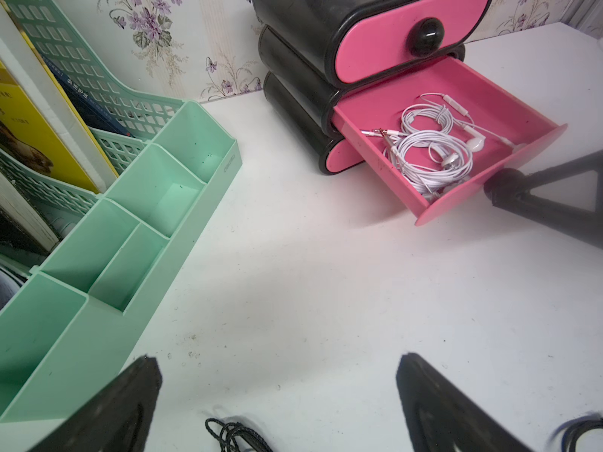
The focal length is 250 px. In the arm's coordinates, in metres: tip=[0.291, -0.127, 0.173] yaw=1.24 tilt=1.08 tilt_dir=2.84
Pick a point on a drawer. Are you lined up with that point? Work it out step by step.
Drawer: at (370, 109)
Spot straight below the gripper: (291, 393)
Offset right in the image ≈ 0.104 m
Offset up in the image ≈ 0.259 m
Image right, in the arm's axes = (cos(yaw), sin(yaw)) = (cos(1.24), sin(1.24)) = (0.325, 0.946)
Image up, in the arm's axes = (-sin(yaw), cos(yaw)) = (-0.946, 0.325)
Move = offset right × image right + offset up × image up = 0.104 × (0.325, 0.946) + 0.259 × (-0.946, 0.325) = (-0.211, 0.183) m
Target = tip + move = (0.291, -0.127) + (-0.211, 0.183) = (0.080, 0.056) m
Length of the move = √((-0.211)² + 0.183²) = 0.279 m
Lined up (within 0.02 m)? 0.279 ≥ 0.02, so no
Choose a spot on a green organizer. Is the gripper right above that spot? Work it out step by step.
Green organizer: at (53, 347)
Spot straight below the gripper: (291, 393)
Offset right in the image ≈ -0.166 m
Offset up in the image ≈ 0.023 m
Image right, in the arm's axes = (cos(yaw), sin(yaw)) = (cos(1.24), sin(1.24)) = (0.325, 0.946)
Image up, in the arm's axes = (-sin(yaw), cos(yaw)) = (-0.946, 0.325)
Move = offset right × image right + offset up × image up = -0.166 × (0.325, 0.946) + 0.023 × (-0.946, 0.325) = (-0.076, -0.150) m
Target = tip + move = (0.291, -0.127) + (-0.076, -0.150) = (0.215, -0.277) m
Length of the move = √((-0.076)² + (-0.150)²) = 0.168 m
Lined up (within 0.02 m)? 0.168 ≥ 0.02, so no
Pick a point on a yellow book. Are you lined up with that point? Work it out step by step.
Yellow book: at (10, 123)
Spot straight below the gripper: (291, 393)
Offset right in the image ≈ -0.301 m
Offset up in the image ≈ 0.236 m
Image right, in the arm's axes = (cos(yaw), sin(yaw)) = (cos(1.24), sin(1.24)) = (0.325, 0.946)
Image up, in the arm's axes = (-sin(yaw), cos(yaw)) = (-0.946, 0.325)
Move = offset right × image right + offset up × image up = -0.301 × (0.325, 0.946) + 0.236 × (-0.946, 0.325) = (-0.321, -0.208) m
Target = tip + move = (0.291, -0.127) + (-0.321, -0.208) = (-0.030, -0.335) m
Length of the move = √((-0.321)² + (-0.208)²) = 0.382 m
Lined up (within 0.02 m)? 0.382 ≥ 0.02, so no
